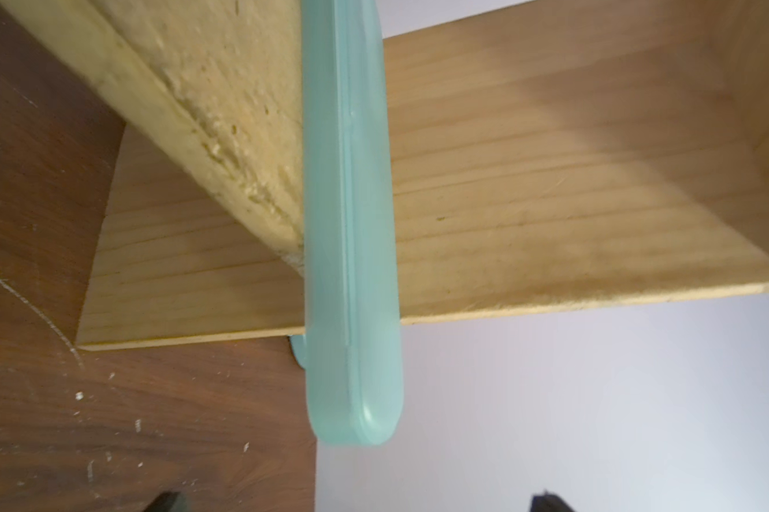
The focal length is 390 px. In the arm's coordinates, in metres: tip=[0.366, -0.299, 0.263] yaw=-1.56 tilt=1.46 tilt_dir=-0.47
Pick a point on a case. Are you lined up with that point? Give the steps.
Case: pixel (352, 266)
Where the gripper would land if lowered vertically: left of the image
Gap right in the image ≈ -0.001 m
Gap up in the image ≈ 0.068 m
Image right, in the arm's axes = (cos(yaw), sin(yaw)) = (cos(-1.56), sin(-1.56)) = (0.011, -1.000)
Image up, in the arm's axes = (-sin(yaw), cos(yaw)) = (1.000, 0.011)
Move = gap right × image right + gap up × image up = -0.001 × (0.011, -1.000) + 0.068 × (1.000, 0.011) = (0.068, 0.002) m
Target = tip + move = (0.366, -0.299) + (0.068, 0.002) = (0.434, -0.297) m
Length of the move = √(0.068² + 0.002²) = 0.068 m
Lined up (within 0.02 m)? 0.068 ≥ 0.02, so no
